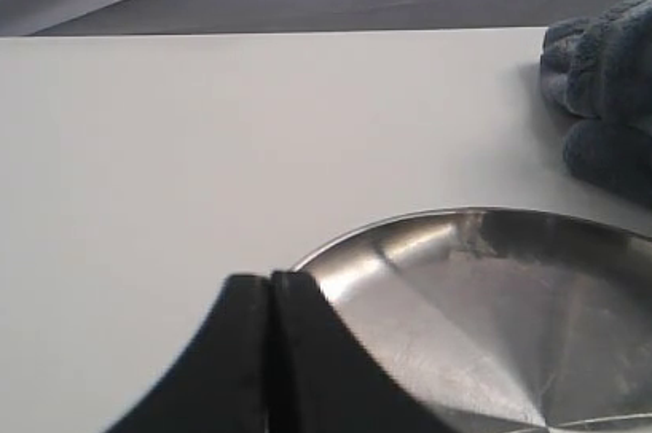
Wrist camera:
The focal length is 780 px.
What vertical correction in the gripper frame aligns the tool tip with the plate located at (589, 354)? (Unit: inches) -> Down: 5.0 in.
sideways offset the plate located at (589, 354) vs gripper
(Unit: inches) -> Right: 5.4 in.
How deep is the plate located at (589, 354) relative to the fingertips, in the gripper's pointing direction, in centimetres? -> 18.6 cm.
